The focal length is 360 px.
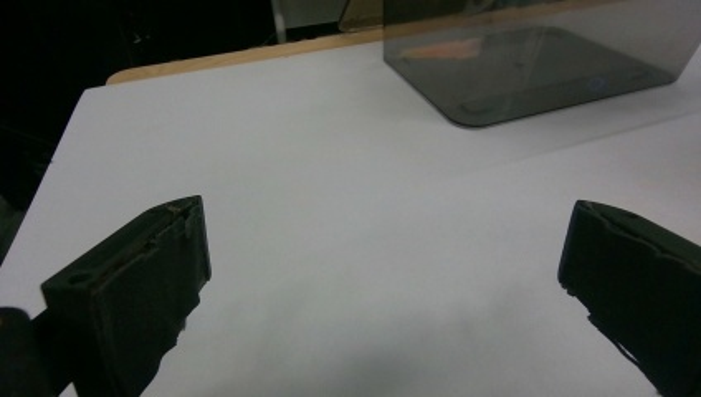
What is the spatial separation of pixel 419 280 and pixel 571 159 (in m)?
0.147

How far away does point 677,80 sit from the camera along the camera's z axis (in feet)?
1.034

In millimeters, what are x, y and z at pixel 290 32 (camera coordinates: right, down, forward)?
(-273, -753, 1617)

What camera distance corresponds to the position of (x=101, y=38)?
110.6cm

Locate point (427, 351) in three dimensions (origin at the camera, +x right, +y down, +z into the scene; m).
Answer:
(0.032, 0.064, 0.150)

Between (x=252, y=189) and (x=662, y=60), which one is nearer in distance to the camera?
(x=252, y=189)

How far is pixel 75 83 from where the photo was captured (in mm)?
1121

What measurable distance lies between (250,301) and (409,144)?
0.506 feet

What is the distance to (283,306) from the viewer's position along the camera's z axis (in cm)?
16.8

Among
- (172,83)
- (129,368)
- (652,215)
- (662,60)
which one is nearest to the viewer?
(129,368)

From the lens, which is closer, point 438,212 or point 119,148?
point 438,212

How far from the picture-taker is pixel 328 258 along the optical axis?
0.187 m

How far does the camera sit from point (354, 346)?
0.500 ft

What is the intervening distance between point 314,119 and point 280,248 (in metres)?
0.132

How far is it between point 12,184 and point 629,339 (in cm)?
155.9

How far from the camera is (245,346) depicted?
0.506ft

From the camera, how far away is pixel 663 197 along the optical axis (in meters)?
0.210
